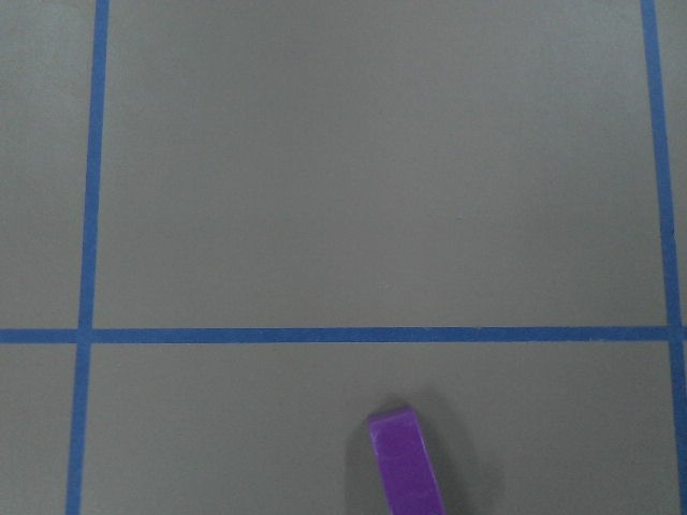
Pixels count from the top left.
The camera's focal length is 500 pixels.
1. How far off is point (x=72, y=410) from whoever took this picture? In cm, please. A rough figure will do. Don't use digits.
thirty-four centimetres
2. If I'm looking through this camera, how far away is point (x=49, y=197)? In cm, please. A rough figure will do. Don't use digits.
thirty-five centimetres
3. How long would a straight line from point (x=210, y=143) to point (x=454, y=288) be? In cm, please. A rough figure will do. Don't use digits.
twenty centimetres
4. what depth is point (x=210, y=143) at
In cm, please. A rough figure will do. Don't use digits.
thirty-six centimetres
5. how far is point (x=170, y=297) from point (x=620, y=37) in real life
In cm, please. A rough figure will do. Don't use digits.
thirty-seven centimetres
6. How far is point (x=454, y=288) from me, looking through this camera? In cm, please. A rough figure will do. Don't use digits.
thirty-four centimetres
7. Distance of point (x=49, y=197) relative to point (x=72, y=410)? In cm, please. A rough figure will do. Don't use digits.
fifteen centimetres
8. Check whether the distance from the camera to point (x=89, y=376) is below 80 centimetres.
yes
